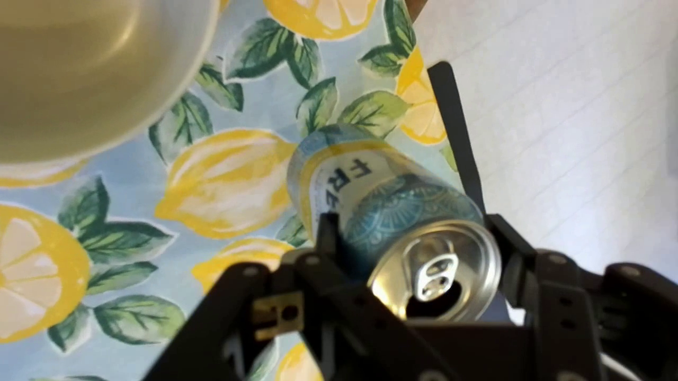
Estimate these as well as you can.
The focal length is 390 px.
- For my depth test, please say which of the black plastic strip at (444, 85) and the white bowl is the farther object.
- the black plastic strip
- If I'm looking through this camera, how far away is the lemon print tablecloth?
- Estimated at 0.221 m.
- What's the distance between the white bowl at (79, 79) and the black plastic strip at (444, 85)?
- My estimate is 1.187 m.
